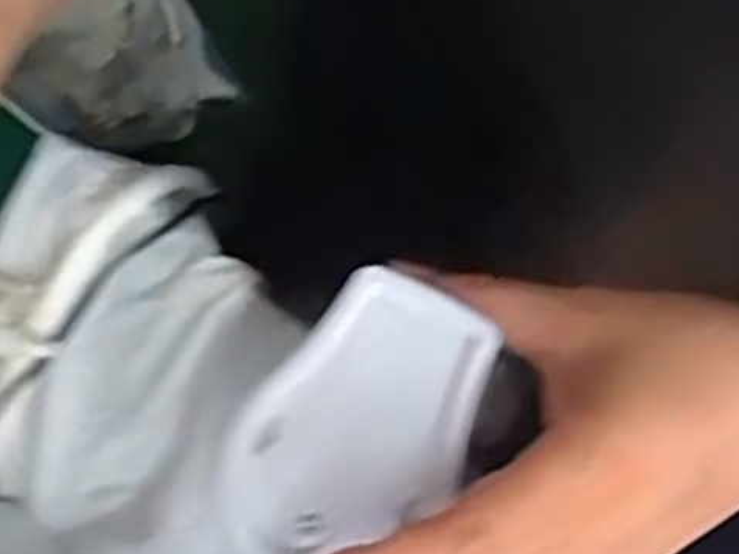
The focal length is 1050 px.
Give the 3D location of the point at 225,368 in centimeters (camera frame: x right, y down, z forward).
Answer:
(-4.7, 3.0, 34.7)

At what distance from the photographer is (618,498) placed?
26.9 cm

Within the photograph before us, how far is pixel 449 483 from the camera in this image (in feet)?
0.94

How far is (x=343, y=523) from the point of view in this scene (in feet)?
0.95

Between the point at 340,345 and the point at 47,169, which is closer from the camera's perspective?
the point at 340,345

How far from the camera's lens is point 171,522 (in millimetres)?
336

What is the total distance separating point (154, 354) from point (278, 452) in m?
0.07

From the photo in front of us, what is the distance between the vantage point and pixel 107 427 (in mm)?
347

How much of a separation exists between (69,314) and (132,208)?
0.140 feet

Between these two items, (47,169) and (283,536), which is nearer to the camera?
(283,536)

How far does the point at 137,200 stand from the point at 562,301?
154 millimetres

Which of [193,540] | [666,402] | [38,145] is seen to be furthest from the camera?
[38,145]

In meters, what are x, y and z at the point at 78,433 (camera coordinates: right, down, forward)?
(-0.096, 0.052, 0.347)

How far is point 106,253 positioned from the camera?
35.7 cm

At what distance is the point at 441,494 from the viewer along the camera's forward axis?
28.7 cm

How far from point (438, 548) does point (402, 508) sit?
0.113ft

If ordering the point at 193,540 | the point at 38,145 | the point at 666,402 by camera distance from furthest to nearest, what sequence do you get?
the point at 38,145 > the point at 193,540 > the point at 666,402

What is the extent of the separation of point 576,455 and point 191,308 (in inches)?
5.67

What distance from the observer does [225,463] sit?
294 millimetres

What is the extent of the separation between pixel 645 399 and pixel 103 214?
0.624 feet

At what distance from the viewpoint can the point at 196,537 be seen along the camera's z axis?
335 millimetres

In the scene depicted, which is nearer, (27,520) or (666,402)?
(666,402)

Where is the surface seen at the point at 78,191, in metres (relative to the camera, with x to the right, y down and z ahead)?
(-0.100, -0.029, 0.361)
